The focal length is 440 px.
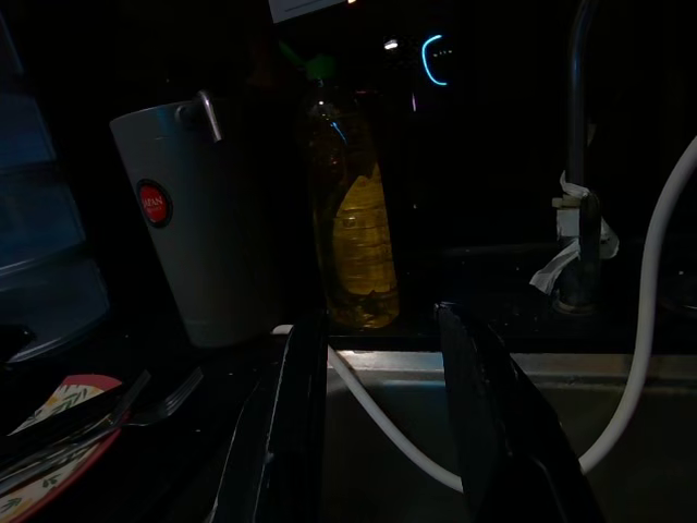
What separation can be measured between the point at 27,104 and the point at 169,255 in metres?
0.280

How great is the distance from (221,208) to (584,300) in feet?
1.115

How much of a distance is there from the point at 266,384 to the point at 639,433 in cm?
37.3

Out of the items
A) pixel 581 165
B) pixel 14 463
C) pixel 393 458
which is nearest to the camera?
pixel 14 463

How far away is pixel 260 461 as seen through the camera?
6.5 centimetres

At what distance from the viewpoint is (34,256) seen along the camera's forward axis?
49.1 centimetres

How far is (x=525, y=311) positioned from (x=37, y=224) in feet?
1.800

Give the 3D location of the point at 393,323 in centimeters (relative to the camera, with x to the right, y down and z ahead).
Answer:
(4.4, 7.4, 44.7)

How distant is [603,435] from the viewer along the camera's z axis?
333 mm

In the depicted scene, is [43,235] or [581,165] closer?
[581,165]

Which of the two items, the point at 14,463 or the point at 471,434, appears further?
the point at 14,463

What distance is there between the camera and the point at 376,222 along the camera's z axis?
16.64 inches

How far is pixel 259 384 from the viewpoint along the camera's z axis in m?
0.079

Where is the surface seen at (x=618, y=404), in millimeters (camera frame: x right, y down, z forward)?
(213, 123, 344)

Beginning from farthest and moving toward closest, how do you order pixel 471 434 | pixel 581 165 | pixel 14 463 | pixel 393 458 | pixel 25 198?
pixel 25 198, pixel 393 458, pixel 581 165, pixel 14 463, pixel 471 434

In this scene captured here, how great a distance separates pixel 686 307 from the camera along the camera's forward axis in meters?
0.360

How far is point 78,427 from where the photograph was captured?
321 mm

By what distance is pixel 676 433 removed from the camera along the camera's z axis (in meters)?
0.331

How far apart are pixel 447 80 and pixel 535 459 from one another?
40.7cm

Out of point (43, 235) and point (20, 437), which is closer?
point (20, 437)

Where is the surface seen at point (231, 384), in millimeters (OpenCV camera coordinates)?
(-104, 117, 379)

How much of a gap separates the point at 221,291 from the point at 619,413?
0.356m

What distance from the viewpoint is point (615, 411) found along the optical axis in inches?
13.24
